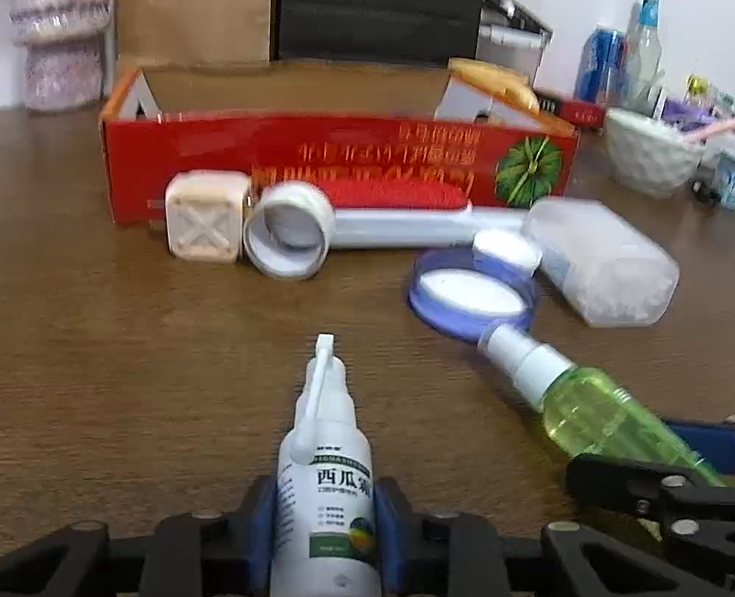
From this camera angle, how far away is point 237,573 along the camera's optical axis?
0.284 feet

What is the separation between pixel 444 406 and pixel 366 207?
133 millimetres

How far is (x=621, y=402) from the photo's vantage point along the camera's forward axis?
7.21 inches

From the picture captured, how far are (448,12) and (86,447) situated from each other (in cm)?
65.2

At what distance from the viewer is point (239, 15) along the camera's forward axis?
0.611 metres

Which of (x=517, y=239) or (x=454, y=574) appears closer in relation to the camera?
(x=454, y=574)

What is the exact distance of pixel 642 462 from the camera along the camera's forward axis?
0.154 metres

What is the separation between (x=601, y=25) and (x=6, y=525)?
97.3cm

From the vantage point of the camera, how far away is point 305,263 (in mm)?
281

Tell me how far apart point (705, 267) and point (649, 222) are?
3.02 inches

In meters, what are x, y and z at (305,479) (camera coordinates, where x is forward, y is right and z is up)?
(0.134, -0.015, -0.046)

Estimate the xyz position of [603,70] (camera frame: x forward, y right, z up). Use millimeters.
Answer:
(770, 377, 368)

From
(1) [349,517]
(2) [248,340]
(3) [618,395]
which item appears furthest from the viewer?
(2) [248,340]

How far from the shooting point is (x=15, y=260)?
27.5cm

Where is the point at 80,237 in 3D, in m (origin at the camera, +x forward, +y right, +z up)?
(0.303, -0.173, 0.041)

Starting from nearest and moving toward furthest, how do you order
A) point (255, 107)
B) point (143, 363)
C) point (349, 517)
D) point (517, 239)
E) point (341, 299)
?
point (349, 517) → point (143, 363) → point (341, 299) → point (517, 239) → point (255, 107)

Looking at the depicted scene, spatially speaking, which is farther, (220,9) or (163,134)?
(220,9)

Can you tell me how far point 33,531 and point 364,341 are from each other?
0.159m

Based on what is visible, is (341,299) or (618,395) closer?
(618,395)

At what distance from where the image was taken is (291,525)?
0.404 feet

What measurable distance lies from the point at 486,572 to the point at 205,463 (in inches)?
4.94

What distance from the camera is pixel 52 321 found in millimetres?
232

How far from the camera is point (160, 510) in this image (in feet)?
0.518
